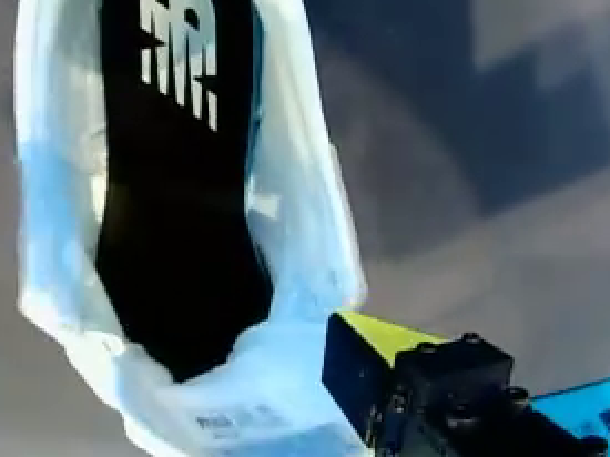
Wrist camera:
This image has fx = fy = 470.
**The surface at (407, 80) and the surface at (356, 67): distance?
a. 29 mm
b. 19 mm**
a. 29 mm

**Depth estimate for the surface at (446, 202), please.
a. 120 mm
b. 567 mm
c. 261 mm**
c. 261 mm

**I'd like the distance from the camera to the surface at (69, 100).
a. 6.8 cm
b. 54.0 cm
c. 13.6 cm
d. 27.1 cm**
c. 13.6 cm

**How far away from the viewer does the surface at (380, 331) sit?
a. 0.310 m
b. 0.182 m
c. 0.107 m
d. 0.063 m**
c. 0.107 m

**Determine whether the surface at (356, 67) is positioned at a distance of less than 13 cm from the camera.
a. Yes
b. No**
b. No

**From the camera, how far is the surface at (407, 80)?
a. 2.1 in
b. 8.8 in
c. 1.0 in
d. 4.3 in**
b. 8.8 in

